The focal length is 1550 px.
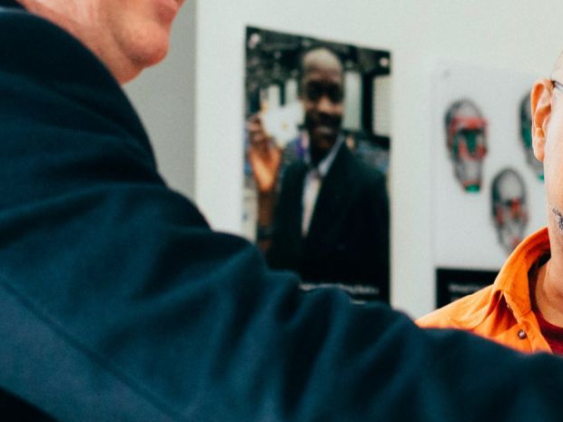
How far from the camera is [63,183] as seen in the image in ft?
3.29

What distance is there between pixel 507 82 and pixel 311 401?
346 centimetres

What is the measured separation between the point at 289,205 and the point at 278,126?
0.66ft

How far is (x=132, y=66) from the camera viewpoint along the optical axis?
1.39 m

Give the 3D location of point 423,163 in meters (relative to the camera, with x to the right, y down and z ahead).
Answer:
(0.38, -0.13, 4.17)

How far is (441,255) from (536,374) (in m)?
3.20

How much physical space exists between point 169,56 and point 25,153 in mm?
2795

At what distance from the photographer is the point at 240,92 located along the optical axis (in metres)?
3.88

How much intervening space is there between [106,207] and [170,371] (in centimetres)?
11

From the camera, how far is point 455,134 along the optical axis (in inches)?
166

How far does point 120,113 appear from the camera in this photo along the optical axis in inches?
42.8

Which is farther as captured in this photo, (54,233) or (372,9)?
(372,9)

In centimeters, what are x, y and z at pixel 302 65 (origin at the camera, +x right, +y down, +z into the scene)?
(6, -37, 398)

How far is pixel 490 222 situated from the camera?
14.0 ft

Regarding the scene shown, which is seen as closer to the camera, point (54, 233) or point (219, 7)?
point (54, 233)

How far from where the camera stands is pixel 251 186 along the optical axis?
3868 millimetres

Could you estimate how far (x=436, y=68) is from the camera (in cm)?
421

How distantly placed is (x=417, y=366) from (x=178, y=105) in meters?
2.84

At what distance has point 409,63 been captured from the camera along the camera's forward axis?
4.18 meters

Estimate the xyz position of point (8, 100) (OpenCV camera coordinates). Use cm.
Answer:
(-17, -7, 103)

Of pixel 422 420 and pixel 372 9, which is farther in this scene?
pixel 372 9
